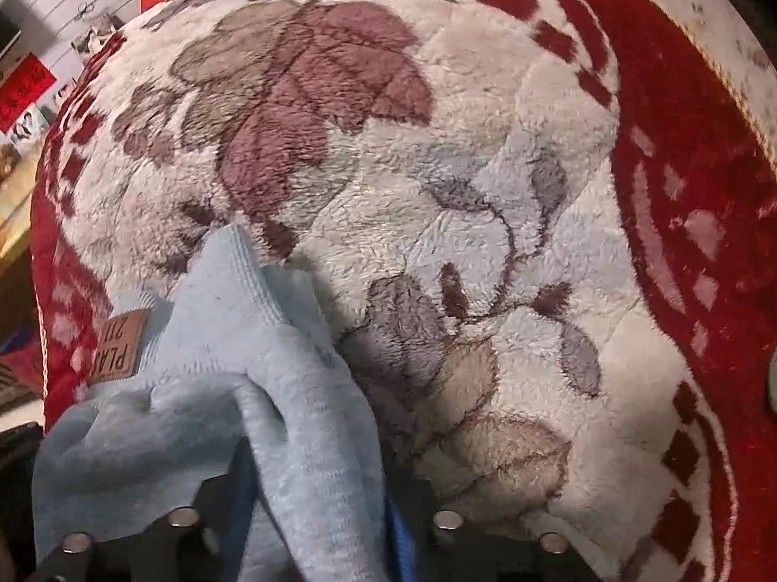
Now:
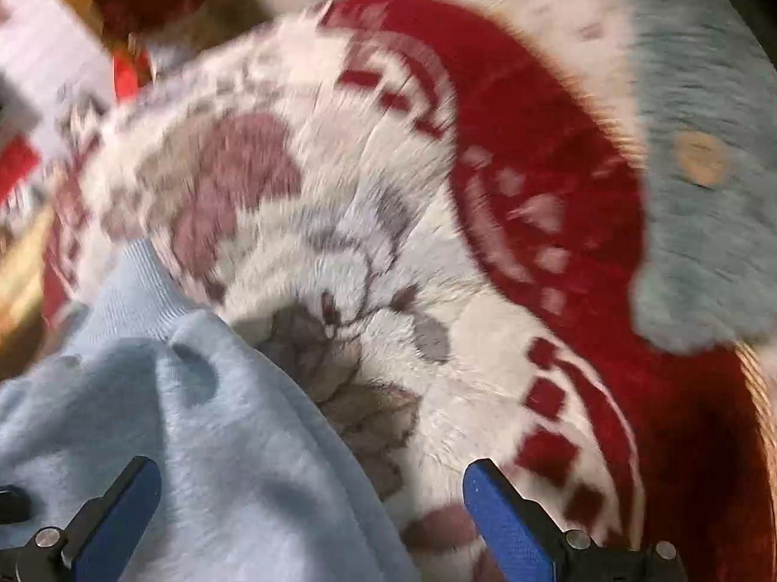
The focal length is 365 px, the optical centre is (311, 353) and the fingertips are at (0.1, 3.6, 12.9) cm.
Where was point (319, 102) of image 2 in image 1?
[457, 11]
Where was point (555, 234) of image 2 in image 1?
[711, 262]
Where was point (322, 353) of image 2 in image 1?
[440, 358]
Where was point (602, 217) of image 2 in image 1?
[758, 260]
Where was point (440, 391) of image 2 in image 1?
[590, 437]
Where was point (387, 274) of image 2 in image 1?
[533, 261]
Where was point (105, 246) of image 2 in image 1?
[117, 161]
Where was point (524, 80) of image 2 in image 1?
[690, 73]
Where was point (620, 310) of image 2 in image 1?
[758, 373]
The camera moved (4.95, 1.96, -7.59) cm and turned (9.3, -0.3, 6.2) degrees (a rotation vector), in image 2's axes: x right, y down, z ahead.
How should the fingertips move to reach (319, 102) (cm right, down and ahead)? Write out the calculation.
Same point in image 1: (457, 11)
Lens distortion: too large to triangulate
Depth by eye ≈ 21.2 cm
Right of the camera ≈ 0.6 cm
Down from the camera ≈ -17.7 cm
Offset = (right, down, depth) - fingertips = (0.6, -17.7, 21.2) - (0.1, 3.6, 12.9) = (0.5, -21.3, 8.3) cm
Between the fingers? no
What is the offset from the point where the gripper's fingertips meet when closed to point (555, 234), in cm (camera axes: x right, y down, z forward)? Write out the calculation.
Same point in image 1: (711, 262)
Lens distortion: too large to triangulate
Depth by eye ≈ 17.2 cm
Right of the camera ≈ 14.5 cm
Down from the camera ≈ -7.0 cm
Offset = (right, down, depth) - fingertips = (14.5, -7.0, 17.2) - (0.1, 3.6, 12.9) = (14.4, -10.6, 4.3) cm
Between the fingers? no
